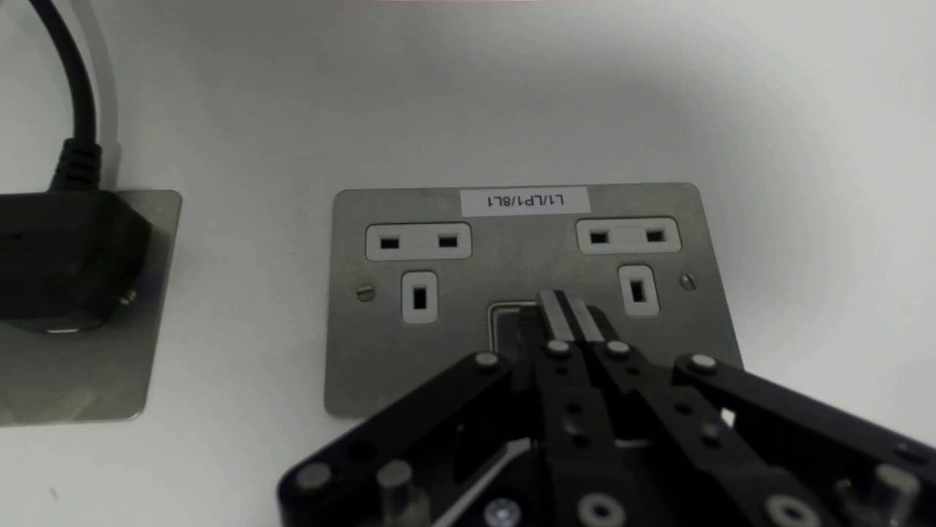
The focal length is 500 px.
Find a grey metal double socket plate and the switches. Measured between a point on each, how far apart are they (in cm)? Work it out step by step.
Grey metal double socket plate: at (527, 252), depth ≈ 19.1 cm
Switches: at (505, 330), depth ≈ 18.0 cm
Difference across the image ≈ 3.0 cm
Depth difference = 19.1 - 18.0 = 1.1 cm
Distance = sqrt(difference across the image^2 + depth difference^2) = sqrt(3.0^2 + 1.1^2) = 3.2 cm
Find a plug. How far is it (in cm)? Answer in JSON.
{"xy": [70, 257], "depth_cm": 16.0}
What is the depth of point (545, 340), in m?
0.135
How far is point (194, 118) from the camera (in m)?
0.210
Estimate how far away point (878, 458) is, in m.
0.089
